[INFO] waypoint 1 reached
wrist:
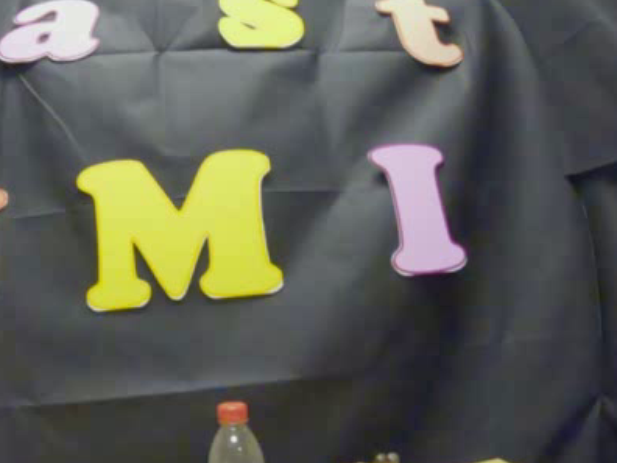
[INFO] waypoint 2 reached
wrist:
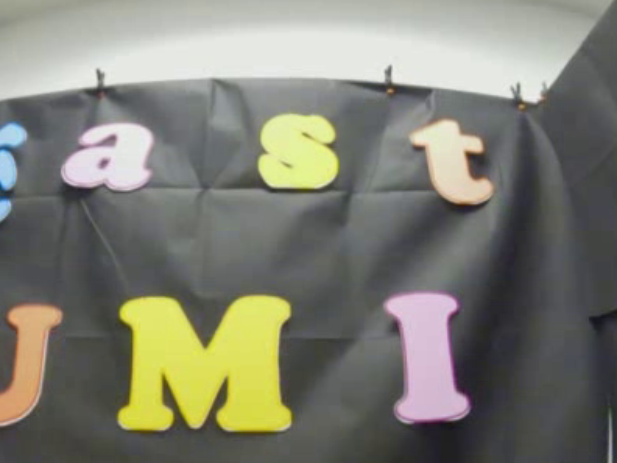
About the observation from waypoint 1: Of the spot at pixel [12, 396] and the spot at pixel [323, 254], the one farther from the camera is the spot at pixel [323, 254].
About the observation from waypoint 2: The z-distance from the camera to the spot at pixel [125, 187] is 113.0 cm.
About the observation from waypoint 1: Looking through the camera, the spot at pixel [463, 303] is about 97.8 cm away.
